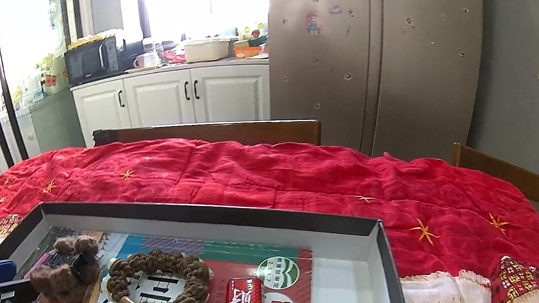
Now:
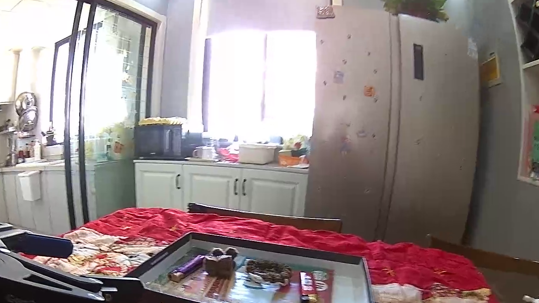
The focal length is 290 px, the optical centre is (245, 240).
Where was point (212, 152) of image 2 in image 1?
[155, 57]
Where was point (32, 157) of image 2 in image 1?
out of view
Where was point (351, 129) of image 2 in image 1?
[321, 4]
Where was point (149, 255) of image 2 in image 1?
out of view
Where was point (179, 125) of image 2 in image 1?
[112, 37]
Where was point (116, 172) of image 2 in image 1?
[55, 106]
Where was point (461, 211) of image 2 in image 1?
[466, 105]
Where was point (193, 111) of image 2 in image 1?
[129, 18]
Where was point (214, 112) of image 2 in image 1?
[154, 15]
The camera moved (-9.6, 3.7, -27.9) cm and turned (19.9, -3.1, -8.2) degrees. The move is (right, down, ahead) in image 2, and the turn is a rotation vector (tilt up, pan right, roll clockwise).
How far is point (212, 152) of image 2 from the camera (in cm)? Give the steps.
Match in image 1: (155, 57)
Lens distortion: too large to triangulate
Estimated depth ≈ 204.8 cm
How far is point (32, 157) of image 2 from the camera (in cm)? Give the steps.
Match in image 1: out of view, so can't triangulate
Estimated depth ≈ 286.8 cm
